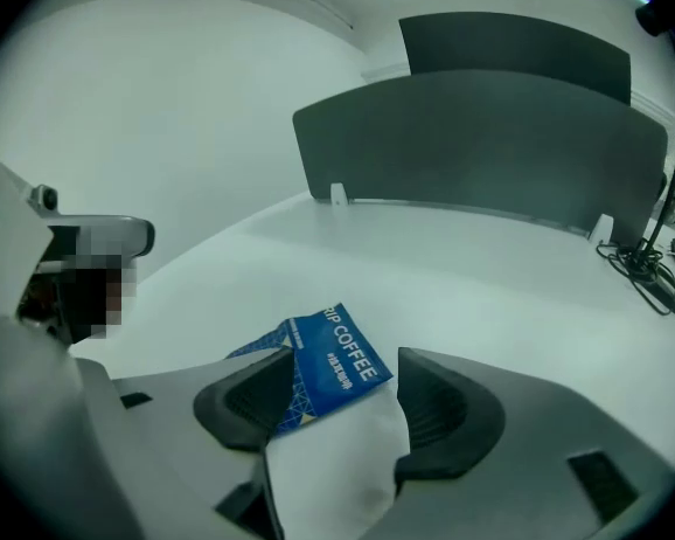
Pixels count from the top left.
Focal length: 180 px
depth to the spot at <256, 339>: 0.156 meters
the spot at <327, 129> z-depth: 0.330 meters
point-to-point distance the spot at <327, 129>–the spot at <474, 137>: 0.299 meters
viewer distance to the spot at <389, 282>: 0.184 meters
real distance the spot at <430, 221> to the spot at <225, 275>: 0.360 meters
